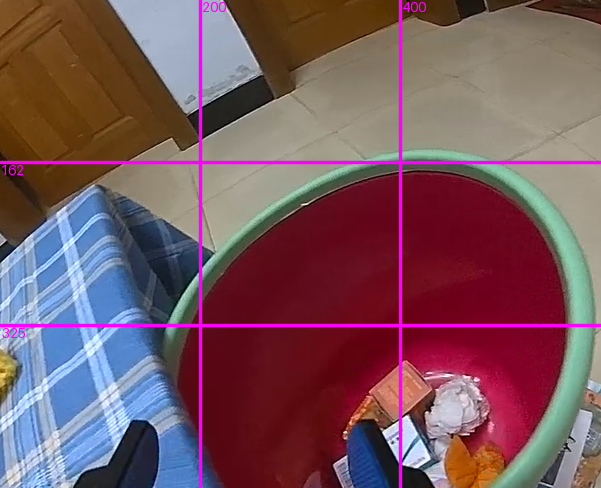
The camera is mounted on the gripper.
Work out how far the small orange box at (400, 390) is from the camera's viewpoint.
39.3 cm
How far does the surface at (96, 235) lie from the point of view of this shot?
33.9 cm
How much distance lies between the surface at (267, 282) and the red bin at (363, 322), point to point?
10.9 cm
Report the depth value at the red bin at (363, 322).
38.7 cm
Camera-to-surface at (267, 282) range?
32.7 cm
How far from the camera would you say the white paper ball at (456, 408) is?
34.2 cm
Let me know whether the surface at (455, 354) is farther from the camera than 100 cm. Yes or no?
no
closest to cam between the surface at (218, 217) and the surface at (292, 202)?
the surface at (292, 202)
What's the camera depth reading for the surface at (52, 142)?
180.8 cm
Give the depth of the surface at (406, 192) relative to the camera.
29.4 cm
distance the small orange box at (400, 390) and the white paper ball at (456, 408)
6.5 cm
